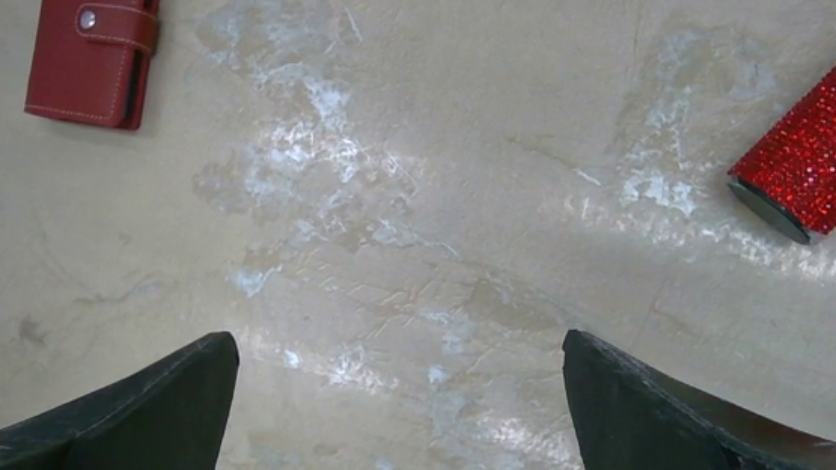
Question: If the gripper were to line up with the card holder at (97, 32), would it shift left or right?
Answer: left

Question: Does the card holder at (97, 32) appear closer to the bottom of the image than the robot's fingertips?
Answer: no

